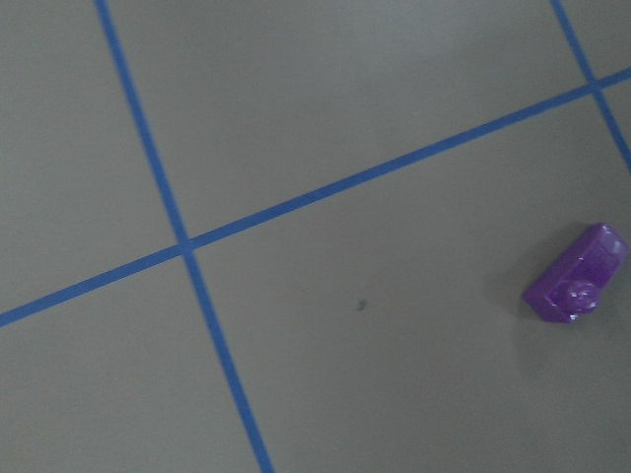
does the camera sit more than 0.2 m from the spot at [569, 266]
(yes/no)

yes

